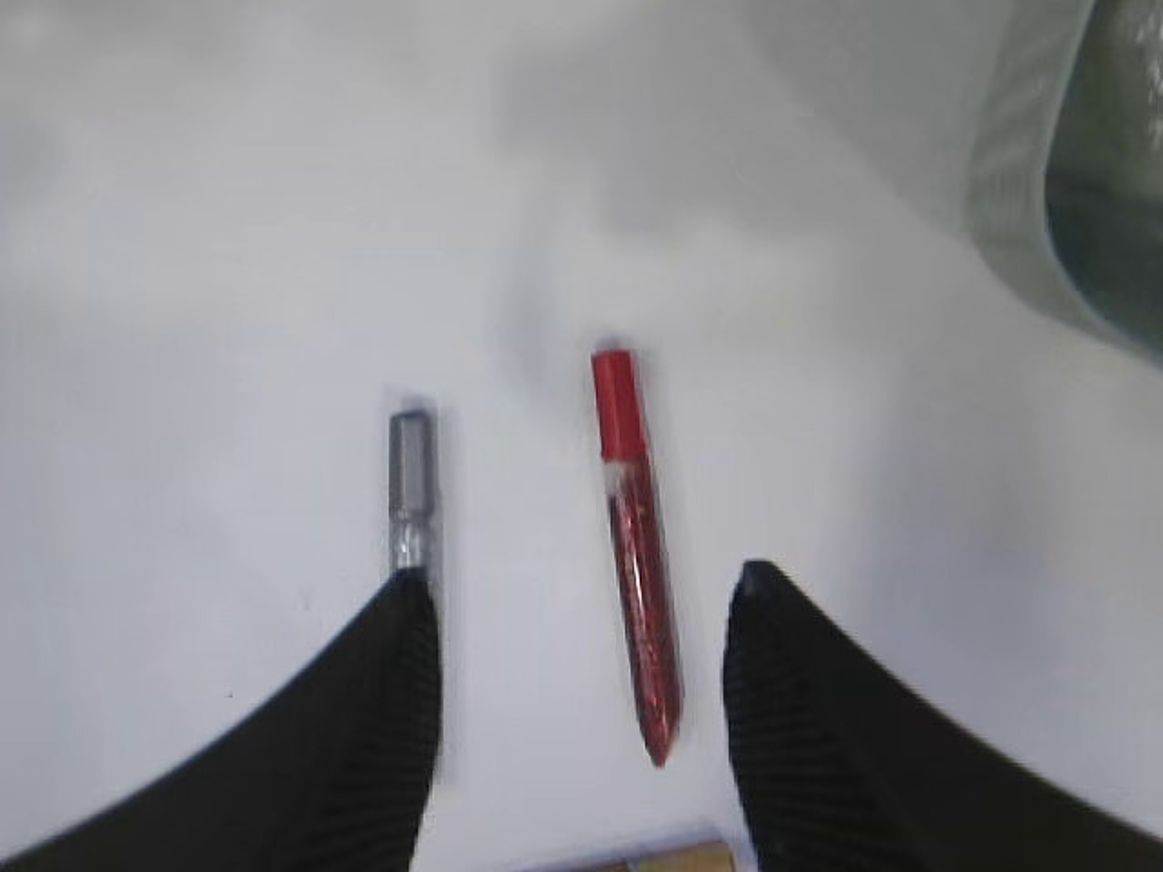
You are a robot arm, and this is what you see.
the red glue pen seen at (631, 544) depth: 26.0 centimeters
width of the red glue pen seen at (631, 544) in scene: 1.6 centimeters
the silver glue pen seen at (409, 489) camera depth: 26.8 centimeters
the red glue pen seen at (631, 544) major axis length: 12.3 centimeters
